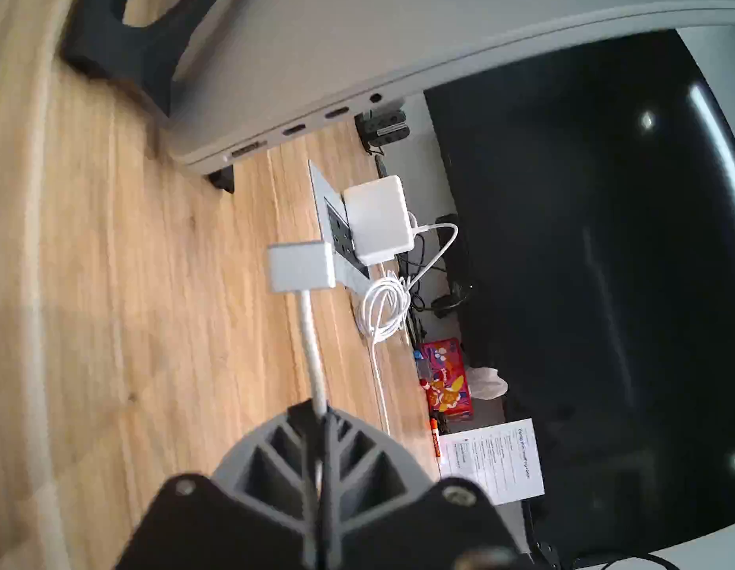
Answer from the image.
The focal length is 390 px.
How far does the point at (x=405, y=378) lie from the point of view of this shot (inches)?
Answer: 28.4 in
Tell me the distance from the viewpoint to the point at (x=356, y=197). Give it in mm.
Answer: 492 mm
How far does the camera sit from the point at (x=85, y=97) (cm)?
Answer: 10.6 cm
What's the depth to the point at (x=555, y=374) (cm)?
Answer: 108.4 cm
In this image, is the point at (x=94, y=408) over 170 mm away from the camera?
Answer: Nope
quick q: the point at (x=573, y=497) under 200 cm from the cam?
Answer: Yep
